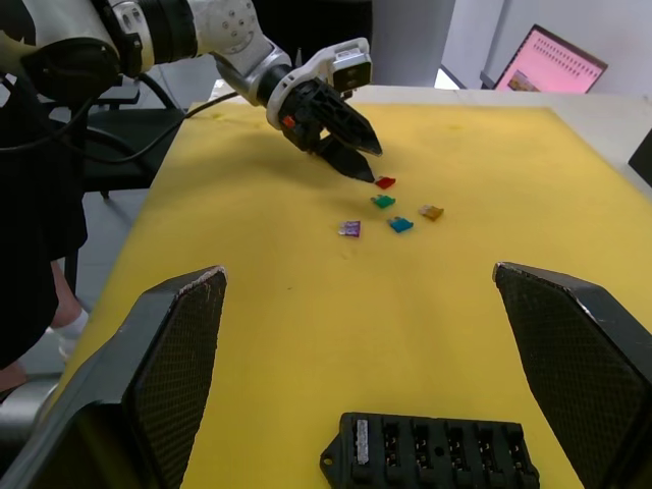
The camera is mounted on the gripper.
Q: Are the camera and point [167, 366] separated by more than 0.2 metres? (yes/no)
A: No
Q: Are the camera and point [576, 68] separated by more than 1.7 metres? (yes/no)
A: No
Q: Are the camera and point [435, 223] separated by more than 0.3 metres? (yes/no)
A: Yes
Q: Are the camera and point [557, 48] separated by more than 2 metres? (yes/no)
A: No
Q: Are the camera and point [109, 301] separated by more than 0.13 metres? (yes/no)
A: Yes
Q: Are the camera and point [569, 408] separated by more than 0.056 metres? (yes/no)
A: Yes
